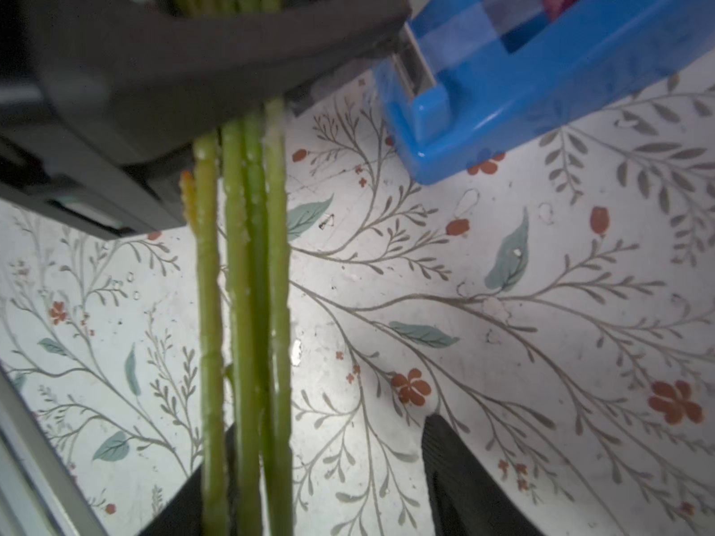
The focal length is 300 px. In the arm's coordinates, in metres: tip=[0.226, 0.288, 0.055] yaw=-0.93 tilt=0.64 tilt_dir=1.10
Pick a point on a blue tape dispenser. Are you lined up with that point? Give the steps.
Blue tape dispenser: pixel (542, 83)
Going straight down, the gripper lands at: (342, 433)
Error right in the picture ≈ 0.061 m
Error up in the picture ≈ 0.100 m
Picture right, in the arm's axes = (cos(yaw), sin(yaw)) = (cos(-0.93), sin(-0.93)) = (0.598, -0.802)
Picture up, in the arm's axes = (-sin(yaw), cos(yaw)) = (0.802, 0.598)
Move = error right * picture right + error up * picture up = 0.061 * (0.598, -0.802) + 0.100 * (0.802, 0.598) = (0.117, 0.011) m
New position = tip + move = (0.226, 0.288) + (0.117, 0.011) = (0.343, 0.299) m
Distance to move = sqrt(0.117^2 + 0.011^2) = 0.118 m
Lined up (within 0.02 m)? 0.118 >= 0.02, so no
